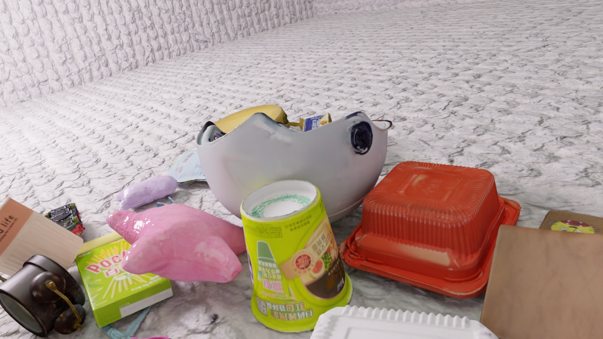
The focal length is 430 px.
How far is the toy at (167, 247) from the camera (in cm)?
51.6
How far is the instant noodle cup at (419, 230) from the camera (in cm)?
49.0
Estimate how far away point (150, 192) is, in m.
0.735
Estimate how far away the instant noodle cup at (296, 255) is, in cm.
44.3
